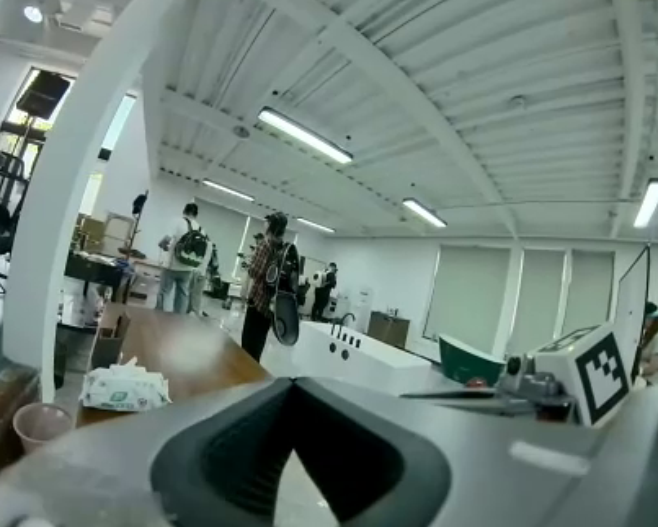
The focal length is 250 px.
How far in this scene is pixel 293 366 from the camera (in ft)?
9.545

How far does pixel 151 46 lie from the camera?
0.953m

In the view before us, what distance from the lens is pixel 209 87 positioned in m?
2.096

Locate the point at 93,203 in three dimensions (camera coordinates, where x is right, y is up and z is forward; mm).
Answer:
(-5382, 1385, 4051)

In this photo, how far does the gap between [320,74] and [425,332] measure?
4706mm

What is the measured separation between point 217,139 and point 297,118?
155.0cm

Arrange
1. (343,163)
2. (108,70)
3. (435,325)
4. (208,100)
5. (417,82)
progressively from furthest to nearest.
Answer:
(435,325)
(343,163)
(208,100)
(417,82)
(108,70)

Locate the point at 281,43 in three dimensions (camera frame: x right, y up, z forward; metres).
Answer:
(-0.310, 1.774, 1.540)

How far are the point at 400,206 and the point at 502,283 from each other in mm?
2266

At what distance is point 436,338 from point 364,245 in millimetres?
2608

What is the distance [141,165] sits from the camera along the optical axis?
173.95 inches

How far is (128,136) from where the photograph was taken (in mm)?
4178

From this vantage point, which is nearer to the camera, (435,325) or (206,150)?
(206,150)

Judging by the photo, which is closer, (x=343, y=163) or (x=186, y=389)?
(x=186, y=389)

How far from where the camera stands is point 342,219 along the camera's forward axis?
540.1 cm

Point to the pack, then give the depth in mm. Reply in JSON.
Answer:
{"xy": [126, 392], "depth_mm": 369}

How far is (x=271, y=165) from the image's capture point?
3852mm

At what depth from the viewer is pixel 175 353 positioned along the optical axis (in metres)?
0.735
